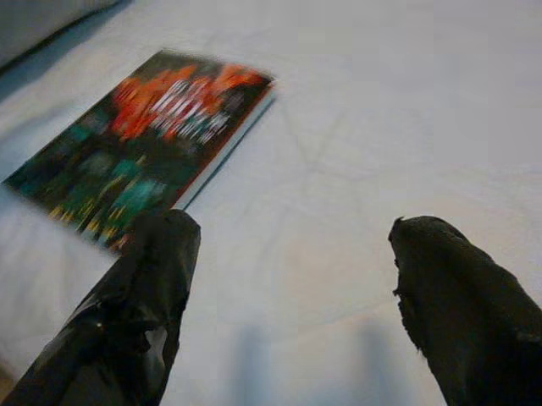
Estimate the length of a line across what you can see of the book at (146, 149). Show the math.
Physical size: about 20.2 cm
Opposite edges: (62, 221), (246, 66)
Size in pixels = sqrt((246 - 62)^2 + (221 - 66)^2) = 241 px
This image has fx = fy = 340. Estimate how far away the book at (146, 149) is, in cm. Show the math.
Depth = focal length * physical size / size in pixels = 340 * 20.2 / 241 = 28.5 cm
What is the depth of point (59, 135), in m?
0.297
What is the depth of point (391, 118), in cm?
28.8
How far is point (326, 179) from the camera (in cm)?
25.6
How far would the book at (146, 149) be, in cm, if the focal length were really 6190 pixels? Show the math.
Depth = focal length * physical size / size in pixels = 6190 * 20.2 / 241 = 518.8 cm
